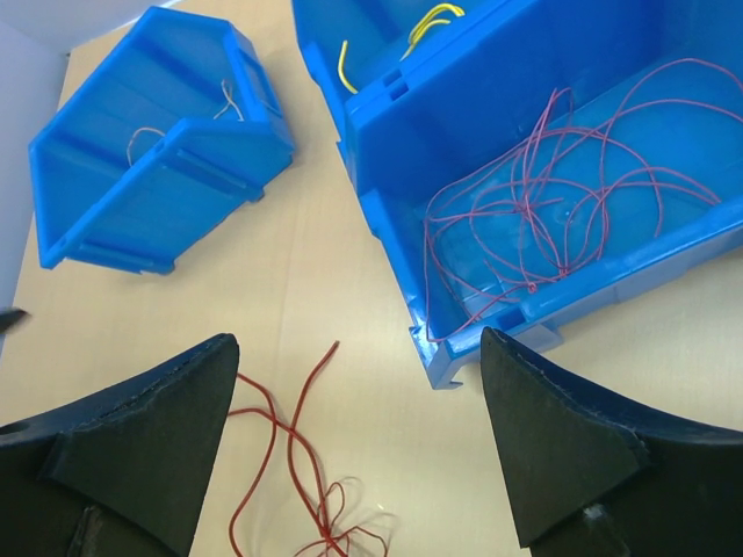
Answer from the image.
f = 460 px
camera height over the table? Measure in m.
0.312 metres
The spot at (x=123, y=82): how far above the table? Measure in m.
0.092 metres
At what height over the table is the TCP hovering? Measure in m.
0.183 metres
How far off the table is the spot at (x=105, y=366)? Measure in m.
0.000 metres
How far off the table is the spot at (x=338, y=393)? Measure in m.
0.000 metres
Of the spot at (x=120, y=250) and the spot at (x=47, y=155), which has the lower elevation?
the spot at (x=120, y=250)
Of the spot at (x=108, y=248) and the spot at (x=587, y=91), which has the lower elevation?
the spot at (x=587, y=91)
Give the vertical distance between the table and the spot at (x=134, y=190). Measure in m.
0.102 metres
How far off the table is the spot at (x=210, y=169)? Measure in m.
0.070 metres
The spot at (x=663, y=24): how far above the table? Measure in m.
0.034 metres
